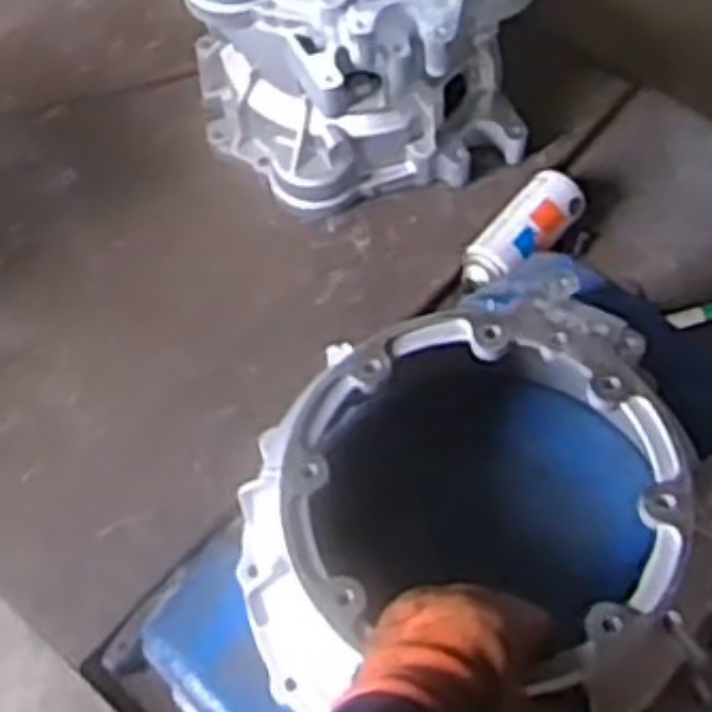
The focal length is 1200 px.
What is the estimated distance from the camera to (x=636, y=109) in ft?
4.429

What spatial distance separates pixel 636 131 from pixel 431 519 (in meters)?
0.668

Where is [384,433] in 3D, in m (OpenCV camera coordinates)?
(0.021, 0.056, 0.875)

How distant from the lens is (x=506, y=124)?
1.319 metres

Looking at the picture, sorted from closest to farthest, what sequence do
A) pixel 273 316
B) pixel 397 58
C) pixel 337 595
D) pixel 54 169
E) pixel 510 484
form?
pixel 337 595 < pixel 510 484 < pixel 397 58 < pixel 273 316 < pixel 54 169

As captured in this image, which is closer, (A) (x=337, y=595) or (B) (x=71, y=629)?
(A) (x=337, y=595)

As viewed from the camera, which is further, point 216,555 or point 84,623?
point 84,623

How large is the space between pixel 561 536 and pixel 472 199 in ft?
1.748

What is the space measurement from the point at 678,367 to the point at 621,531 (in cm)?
16.1

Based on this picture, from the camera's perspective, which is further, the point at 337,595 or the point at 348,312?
the point at 348,312

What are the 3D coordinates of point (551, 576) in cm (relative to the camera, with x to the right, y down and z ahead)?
(13.4, 15.1, 84.5)

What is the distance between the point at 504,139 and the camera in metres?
1.310

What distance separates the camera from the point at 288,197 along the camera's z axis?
1281 millimetres

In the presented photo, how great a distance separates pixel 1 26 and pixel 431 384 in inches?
37.39

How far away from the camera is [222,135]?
1.317 metres

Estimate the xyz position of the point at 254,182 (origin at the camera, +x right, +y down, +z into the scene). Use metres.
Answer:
(-0.112, -0.193, 1.315)

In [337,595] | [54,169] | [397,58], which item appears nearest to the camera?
[337,595]

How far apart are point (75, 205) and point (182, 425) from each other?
32.6cm

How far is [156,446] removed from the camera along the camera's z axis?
46.50 inches

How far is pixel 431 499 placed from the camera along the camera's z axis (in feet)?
2.843

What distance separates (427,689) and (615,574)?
0.271 metres

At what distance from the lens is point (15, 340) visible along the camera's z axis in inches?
48.65

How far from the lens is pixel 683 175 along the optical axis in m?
1.321
